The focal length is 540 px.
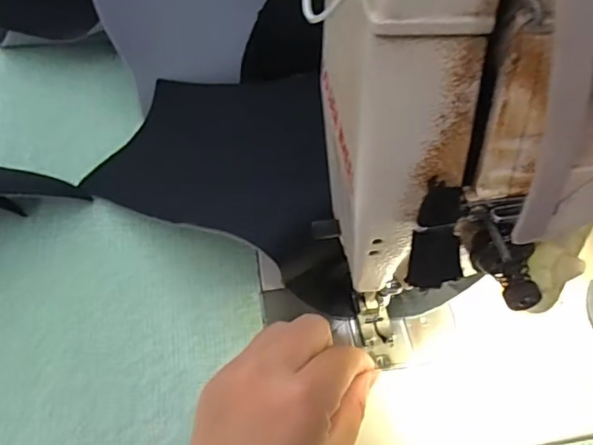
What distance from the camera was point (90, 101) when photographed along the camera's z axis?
45.4 cm

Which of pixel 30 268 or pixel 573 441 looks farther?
pixel 30 268

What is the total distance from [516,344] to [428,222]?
0.595 ft

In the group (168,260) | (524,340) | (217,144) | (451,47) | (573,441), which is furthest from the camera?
(217,144)

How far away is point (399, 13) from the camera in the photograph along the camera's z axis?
14.2 cm

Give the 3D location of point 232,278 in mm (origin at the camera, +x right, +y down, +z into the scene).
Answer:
(-40, 36, 346)

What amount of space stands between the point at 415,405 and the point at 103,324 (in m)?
0.19

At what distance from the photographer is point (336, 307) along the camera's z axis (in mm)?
338

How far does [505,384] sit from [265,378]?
6.16 inches

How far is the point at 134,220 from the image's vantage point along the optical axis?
14.81 inches

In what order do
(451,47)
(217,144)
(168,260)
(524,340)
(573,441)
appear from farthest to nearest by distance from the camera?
1. (217,144)
2. (168,260)
3. (524,340)
4. (573,441)
5. (451,47)

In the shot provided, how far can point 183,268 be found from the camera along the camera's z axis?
13.77 inches

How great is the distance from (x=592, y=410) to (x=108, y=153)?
1.199 ft

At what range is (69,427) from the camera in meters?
0.29

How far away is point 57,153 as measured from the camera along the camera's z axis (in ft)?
1.37

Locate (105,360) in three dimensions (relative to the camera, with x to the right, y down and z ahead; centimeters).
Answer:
(-10.9, 7.9, 31.5)

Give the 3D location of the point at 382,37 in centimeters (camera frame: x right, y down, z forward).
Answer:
(2.4, -5.0, 14.8)

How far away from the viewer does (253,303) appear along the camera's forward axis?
0.34 metres

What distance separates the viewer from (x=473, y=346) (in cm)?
31.8

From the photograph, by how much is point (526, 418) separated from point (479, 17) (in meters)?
0.23

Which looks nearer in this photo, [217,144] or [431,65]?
[431,65]

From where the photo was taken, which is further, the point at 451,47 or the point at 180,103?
the point at 180,103

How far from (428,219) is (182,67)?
0.965 ft
